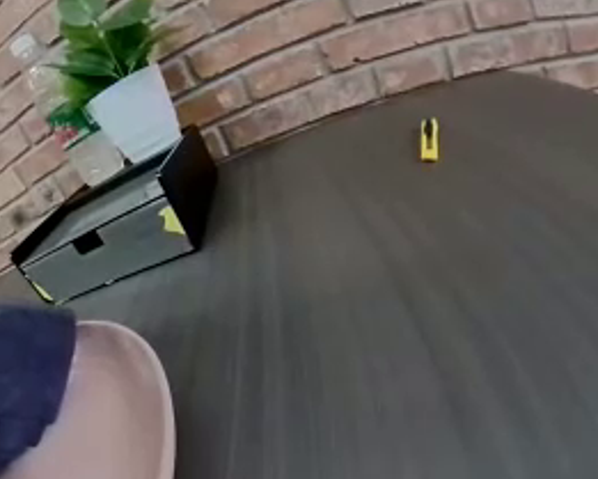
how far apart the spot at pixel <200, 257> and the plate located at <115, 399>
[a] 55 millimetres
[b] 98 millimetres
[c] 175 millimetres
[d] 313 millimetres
c
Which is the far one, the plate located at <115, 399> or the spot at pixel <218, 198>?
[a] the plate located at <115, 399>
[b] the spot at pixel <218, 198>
b
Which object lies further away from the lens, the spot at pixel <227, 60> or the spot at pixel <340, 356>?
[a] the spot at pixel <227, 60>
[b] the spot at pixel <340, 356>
a
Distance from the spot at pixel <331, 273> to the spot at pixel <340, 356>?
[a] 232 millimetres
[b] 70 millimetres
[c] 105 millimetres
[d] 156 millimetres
b
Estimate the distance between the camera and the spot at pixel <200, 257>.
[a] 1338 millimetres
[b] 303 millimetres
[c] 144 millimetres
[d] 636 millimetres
b
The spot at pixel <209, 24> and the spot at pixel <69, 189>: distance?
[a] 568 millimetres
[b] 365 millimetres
b
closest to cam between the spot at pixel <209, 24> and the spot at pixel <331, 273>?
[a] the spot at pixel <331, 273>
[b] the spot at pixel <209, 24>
a
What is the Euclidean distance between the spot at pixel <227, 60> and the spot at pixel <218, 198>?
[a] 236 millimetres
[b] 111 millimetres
a
